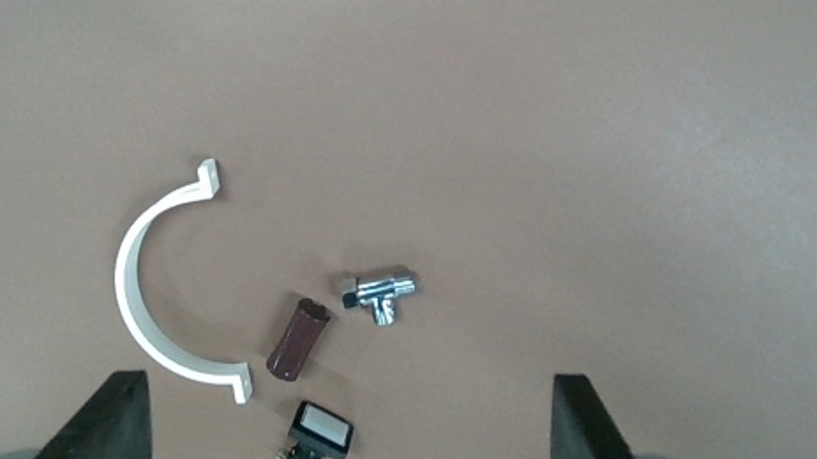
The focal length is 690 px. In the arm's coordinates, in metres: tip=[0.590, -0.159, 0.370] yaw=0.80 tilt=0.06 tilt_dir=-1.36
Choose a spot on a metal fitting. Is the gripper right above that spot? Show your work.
Metal fitting: pixel (374, 292)
Spot straight below the gripper: (397, 166)
Gap right in the image ≈ -0.019 m
Gap up in the image ≈ -0.097 m
Image right, in the arm's axes = (cos(yaw), sin(yaw)) = (cos(0.80), sin(0.80)) = (0.697, 0.717)
Image up, in the arm's axes = (-sin(yaw), cos(yaw)) = (-0.717, 0.697)
Move = gap right · image right + gap up · image up = -0.019 · (0.697, 0.717) + (-0.097) · (-0.717, 0.697) = (0.056, -0.081) m
New position = tip + move = (0.590, -0.159) + (0.056, -0.081) = (0.646, -0.240) m
Distance to move = √(0.056² + (-0.081)²) = 0.098 m
Lined up (within 0.02 m)? 0.098 ≥ 0.02, so no
